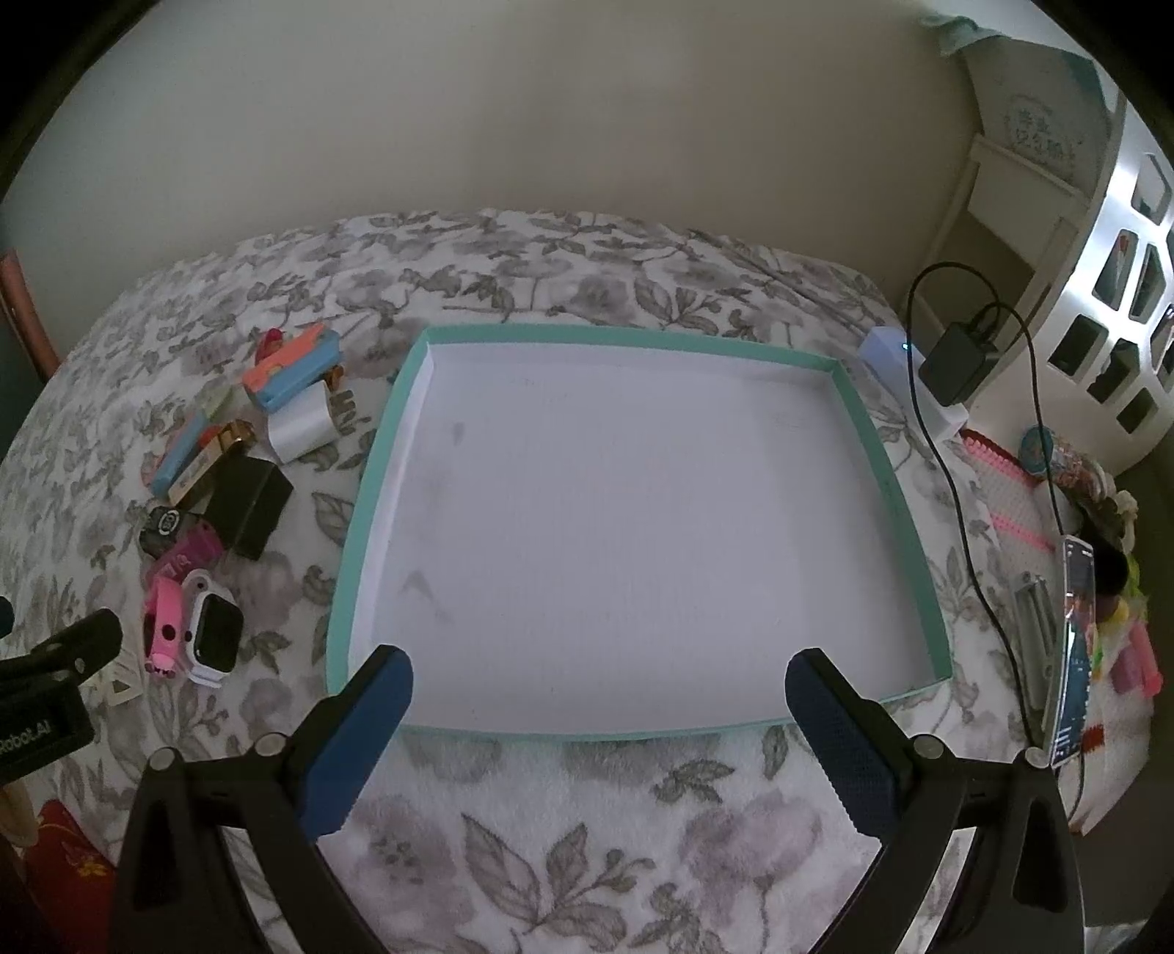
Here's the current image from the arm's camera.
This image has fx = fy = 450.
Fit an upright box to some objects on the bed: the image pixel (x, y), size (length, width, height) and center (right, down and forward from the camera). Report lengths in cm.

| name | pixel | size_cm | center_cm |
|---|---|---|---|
| black box | [249, 496] | [5.1, 4.6, 2.8] | [-19.6, 1.4, 20.2] |

